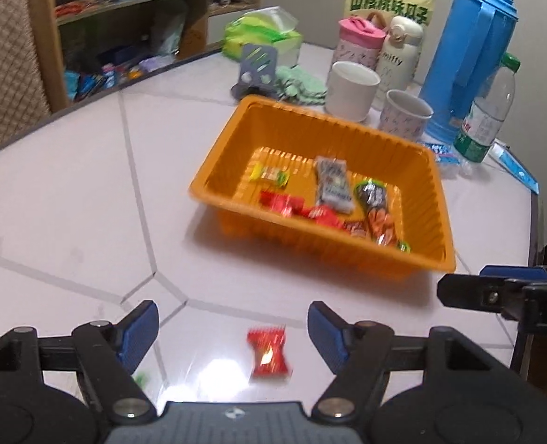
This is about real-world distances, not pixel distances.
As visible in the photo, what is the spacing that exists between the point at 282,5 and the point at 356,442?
5.001ft

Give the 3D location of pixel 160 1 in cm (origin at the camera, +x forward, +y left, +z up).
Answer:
(114.1, 42.4, 88.4)

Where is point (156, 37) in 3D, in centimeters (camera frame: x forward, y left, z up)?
(121.5, 45.1, 74.7)

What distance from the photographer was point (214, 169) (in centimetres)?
35.3

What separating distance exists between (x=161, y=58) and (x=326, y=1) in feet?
2.246

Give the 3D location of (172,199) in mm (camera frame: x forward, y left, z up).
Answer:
(403, 119, 27)

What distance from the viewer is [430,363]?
0.075 m

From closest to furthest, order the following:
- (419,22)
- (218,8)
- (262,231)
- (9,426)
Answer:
1. (9,426)
2. (262,231)
3. (419,22)
4. (218,8)

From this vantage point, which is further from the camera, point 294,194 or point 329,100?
point 329,100

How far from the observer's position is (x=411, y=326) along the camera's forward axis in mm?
345

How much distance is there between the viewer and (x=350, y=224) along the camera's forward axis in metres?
0.398

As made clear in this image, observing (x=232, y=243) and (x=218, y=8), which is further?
(x=218, y=8)

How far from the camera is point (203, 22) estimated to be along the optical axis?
1.137m

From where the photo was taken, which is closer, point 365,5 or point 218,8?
point 365,5

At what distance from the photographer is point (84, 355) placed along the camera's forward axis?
0.074 metres

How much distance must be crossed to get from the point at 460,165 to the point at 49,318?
0.611 m

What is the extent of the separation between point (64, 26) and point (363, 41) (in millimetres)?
1105

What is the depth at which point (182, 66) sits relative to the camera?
643 mm

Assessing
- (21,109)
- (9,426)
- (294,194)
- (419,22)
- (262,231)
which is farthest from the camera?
(21,109)

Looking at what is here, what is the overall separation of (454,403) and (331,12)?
56.16 inches

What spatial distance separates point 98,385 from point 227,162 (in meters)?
0.342

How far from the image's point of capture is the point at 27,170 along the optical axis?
0.391 meters

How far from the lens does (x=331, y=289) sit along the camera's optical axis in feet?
1.181
